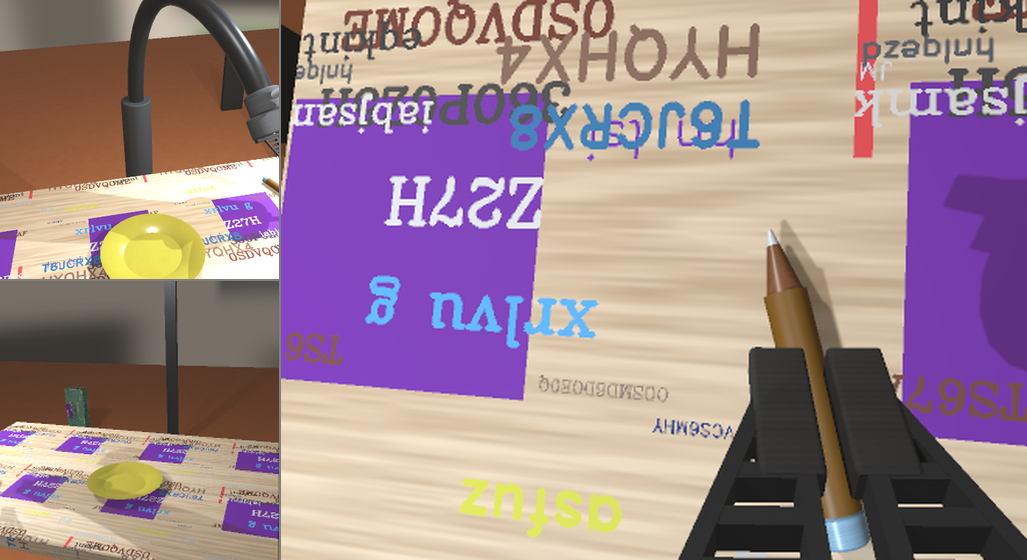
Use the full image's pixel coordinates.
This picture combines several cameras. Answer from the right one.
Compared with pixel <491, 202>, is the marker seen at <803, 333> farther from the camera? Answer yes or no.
No.

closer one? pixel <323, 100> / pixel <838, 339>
Pixel <838, 339>.

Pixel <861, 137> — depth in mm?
Around 189 mm.

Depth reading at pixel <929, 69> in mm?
Around 185 mm.

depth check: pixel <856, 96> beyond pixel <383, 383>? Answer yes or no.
No.

